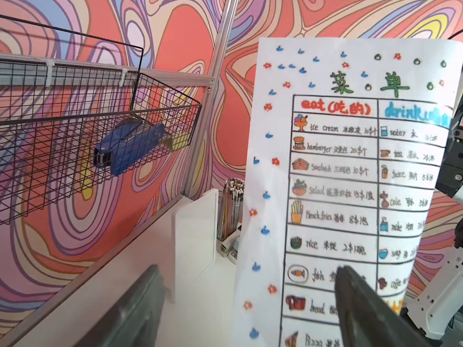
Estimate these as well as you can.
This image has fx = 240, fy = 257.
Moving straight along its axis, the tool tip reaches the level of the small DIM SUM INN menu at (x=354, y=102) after 0.121 m.
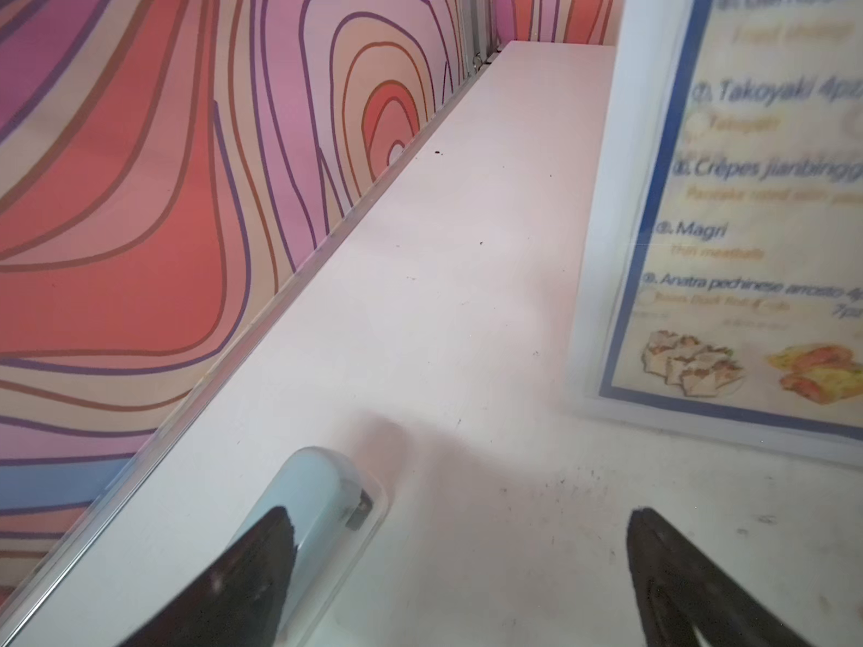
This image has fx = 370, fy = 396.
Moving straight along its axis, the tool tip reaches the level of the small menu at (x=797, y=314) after 0.040 m.
